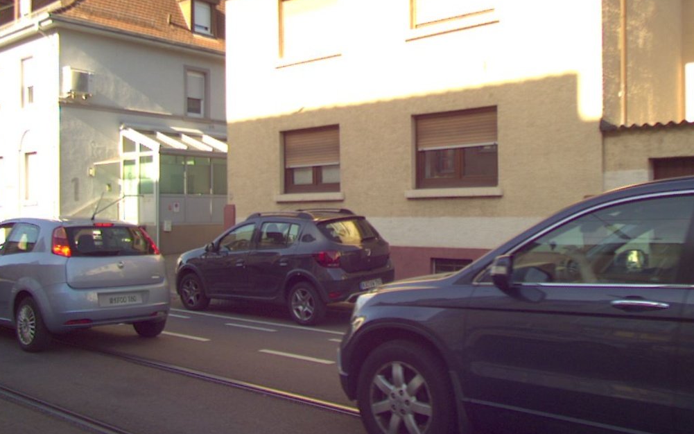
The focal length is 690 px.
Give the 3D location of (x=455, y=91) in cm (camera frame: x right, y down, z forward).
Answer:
(194, -219, 1239)

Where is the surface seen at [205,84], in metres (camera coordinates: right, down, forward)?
(-5.50, -5.00, 26.66)

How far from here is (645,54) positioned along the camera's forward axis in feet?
40.3

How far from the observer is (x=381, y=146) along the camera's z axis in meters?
13.5

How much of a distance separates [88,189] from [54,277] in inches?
657

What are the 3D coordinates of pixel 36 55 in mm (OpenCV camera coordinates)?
(-10444, -5276, 23024)

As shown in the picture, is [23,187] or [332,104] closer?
[332,104]

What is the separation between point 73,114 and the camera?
2258cm

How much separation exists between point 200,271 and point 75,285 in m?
3.96

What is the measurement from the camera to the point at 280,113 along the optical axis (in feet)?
50.3

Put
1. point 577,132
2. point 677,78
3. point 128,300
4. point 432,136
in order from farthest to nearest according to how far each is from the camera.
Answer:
point 677,78 → point 432,136 → point 577,132 → point 128,300

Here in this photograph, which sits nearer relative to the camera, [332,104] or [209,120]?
[332,104]

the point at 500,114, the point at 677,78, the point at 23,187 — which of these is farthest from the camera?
the point at 23,187

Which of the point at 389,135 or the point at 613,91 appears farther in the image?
the point at 389,135

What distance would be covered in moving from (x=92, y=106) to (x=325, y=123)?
11.9 m

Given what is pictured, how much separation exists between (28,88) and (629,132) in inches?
817

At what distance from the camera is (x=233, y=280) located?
35.5ft

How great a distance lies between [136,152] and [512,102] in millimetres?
14986

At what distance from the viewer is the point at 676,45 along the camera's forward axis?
44.9 feet

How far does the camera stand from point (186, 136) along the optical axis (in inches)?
985

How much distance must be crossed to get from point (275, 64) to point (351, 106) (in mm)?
2400

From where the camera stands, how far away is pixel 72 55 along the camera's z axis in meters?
22.5

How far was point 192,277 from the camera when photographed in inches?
442
